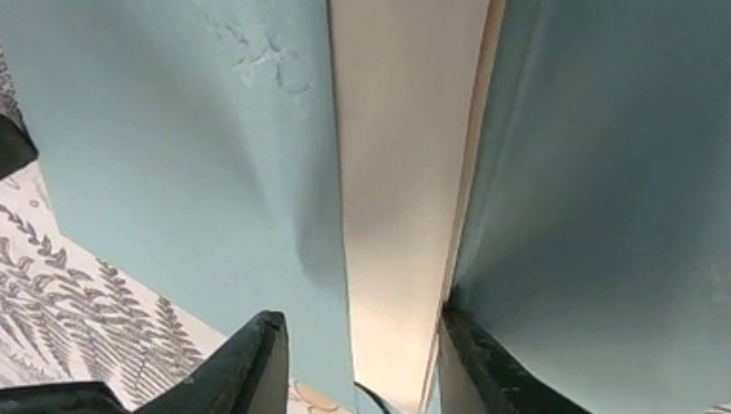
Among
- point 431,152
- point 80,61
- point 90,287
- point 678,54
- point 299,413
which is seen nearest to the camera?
point 678,54

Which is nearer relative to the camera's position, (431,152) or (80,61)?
(431,152)

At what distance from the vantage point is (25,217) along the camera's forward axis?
22.7 centimetres

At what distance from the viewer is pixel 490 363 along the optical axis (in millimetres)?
113

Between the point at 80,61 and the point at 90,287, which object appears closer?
the point at 80,61

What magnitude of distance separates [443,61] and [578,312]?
0.046 m

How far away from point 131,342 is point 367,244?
125mm

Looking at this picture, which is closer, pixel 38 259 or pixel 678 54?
pixel 678 54

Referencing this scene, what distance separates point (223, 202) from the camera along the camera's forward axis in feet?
0.540

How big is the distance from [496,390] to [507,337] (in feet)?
0.133

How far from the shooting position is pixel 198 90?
0.475ft

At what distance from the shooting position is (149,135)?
6.47 inches

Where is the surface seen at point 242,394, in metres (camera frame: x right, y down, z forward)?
(-0.015, 0.023, 0.102)

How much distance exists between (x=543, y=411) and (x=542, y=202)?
3.3 cm

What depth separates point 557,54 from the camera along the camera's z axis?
0.330 ft

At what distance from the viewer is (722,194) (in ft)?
0.328

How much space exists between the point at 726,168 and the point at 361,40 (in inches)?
2.01

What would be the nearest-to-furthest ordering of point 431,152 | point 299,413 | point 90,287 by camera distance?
point 431,152 < point 299,413 < point 90,287

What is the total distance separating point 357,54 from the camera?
0.119 meters

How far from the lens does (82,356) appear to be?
0.914 ft

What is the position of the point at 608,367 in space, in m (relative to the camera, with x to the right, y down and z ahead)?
(0.039, 0.026, 0.132)

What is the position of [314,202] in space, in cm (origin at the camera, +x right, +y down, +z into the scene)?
(-0.9, -0.1, 14.7)
